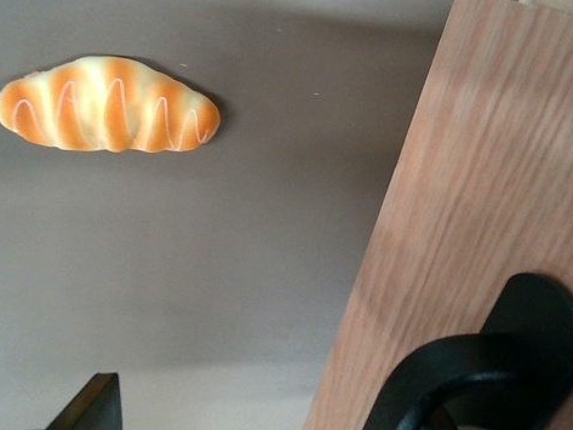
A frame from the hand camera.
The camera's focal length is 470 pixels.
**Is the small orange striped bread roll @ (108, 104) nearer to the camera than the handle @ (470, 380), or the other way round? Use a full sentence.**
Between the handle @ (470, 380) and the small orange striped bread roll @ (108, 104), the lens is nearest to the handle.

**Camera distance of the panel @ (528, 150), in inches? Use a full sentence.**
Relative to the camera, the panel @ (528, 150) sits at a depth of 5.1in.

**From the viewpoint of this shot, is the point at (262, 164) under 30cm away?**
No

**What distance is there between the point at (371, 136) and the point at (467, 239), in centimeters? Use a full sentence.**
A straight line from the point at (371, 136) to the point at (467, 239) would be 23.8cm long.

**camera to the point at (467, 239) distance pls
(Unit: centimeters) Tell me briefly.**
The depth of the point at (467, 239) is 15.0cm.

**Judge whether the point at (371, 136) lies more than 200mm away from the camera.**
Yes

